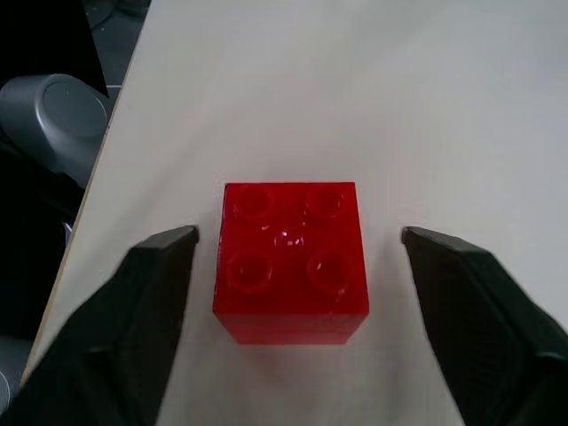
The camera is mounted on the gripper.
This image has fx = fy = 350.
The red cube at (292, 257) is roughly 3.2 cm across.
